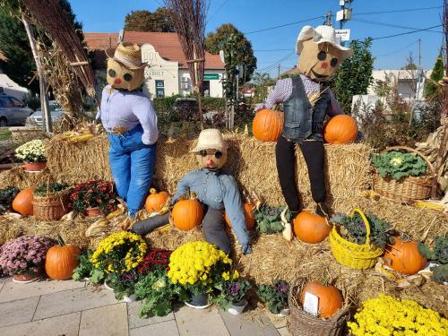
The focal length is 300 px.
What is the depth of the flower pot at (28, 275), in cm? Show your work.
Endpoints: (13, 280), (41, 273)
True size ≈ 31.1 cm
Size in the image = √((41 − 13)² + (280 − 273)²) = 29 px
Depth = focal length × true size / size in the image = 300 × 31.1 / 29 = 321.7 cm
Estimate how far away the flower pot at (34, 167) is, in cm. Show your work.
Endpoints: (23, 167), (45, 166)
True size ≈ 32.5 cm
Size in the image = √((45 − 23)² + (167 − 166)²) = 22 px
Depth = focal length × true size / size in the image = 300 × 32.5 / 22 = 443.2 cm
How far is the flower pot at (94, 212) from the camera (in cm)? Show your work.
Endpoints: (85, 213), (100, 211)
True size ≈ 20.1 cm
Size in the image = √((100 − 85)² + (213 − 211)²) = 15 px
Depth = focal length × true size / size in the image = 300 × 20.1 / 15 = 402.0 cm
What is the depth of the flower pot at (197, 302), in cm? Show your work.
Endpoints: (184, 302), (210, 302)
True size ≈ 24.4 cm
Size in the image = 210 − 184 = 26 px
Depth = focal length × true size / size in the image = 300 × 24.4 / 26 = 281.5 cm
